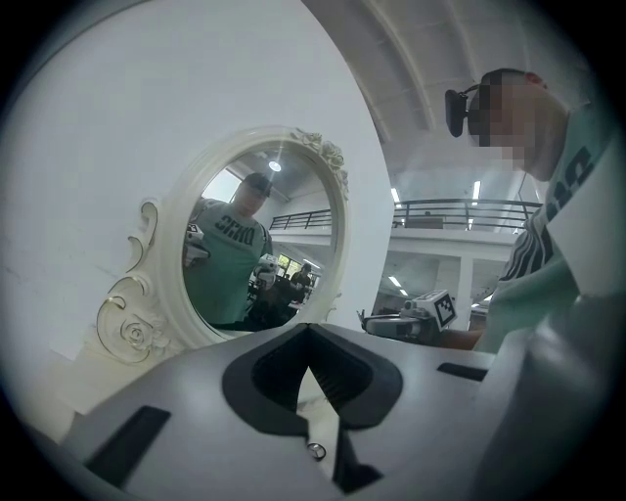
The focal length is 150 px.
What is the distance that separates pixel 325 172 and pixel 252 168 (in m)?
0.248

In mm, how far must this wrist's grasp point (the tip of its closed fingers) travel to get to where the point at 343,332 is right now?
28

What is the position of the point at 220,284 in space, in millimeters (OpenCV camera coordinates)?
(-202, 77, 295)

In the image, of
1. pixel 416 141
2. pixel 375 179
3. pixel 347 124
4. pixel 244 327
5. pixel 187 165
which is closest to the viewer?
pixel 187 165

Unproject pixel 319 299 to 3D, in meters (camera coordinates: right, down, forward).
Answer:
(0.028, 0.177, 0.506)

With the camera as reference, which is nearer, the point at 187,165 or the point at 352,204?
the point at 187,165

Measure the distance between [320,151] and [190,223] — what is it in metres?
0.393

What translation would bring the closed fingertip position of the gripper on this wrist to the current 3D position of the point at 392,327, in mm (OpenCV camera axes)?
(139, 87, 121)

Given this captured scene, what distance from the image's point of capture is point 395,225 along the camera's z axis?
3.393 meters

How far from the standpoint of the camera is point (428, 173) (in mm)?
3371

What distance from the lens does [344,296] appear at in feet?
1.945

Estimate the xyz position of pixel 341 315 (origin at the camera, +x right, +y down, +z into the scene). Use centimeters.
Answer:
(13.0, 28.2, 59.5)

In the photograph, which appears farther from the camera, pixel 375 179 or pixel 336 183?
pixel 375 179

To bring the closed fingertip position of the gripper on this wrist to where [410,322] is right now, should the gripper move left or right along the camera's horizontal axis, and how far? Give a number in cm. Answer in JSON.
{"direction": "right", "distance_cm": 17.4}

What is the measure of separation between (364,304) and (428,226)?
334.7 cm

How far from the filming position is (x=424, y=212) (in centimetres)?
307.2

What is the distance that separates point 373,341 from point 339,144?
0.650 m

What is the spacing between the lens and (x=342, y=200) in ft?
1.658

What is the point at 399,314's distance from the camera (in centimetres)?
29.0

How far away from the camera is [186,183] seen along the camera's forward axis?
195mm

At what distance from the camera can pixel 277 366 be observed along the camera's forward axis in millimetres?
66

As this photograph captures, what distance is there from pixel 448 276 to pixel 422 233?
1679 mm

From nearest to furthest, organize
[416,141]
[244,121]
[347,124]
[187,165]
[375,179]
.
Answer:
[187,165] → [244,121] → [347,124] → [375,179] → [416,141]

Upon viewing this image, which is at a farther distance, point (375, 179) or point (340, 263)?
point (375, 179)

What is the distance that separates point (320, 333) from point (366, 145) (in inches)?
37.42

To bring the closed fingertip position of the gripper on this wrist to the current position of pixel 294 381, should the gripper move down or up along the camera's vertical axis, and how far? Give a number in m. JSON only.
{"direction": "down", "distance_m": 0.035}

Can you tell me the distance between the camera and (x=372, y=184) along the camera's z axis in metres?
0.762
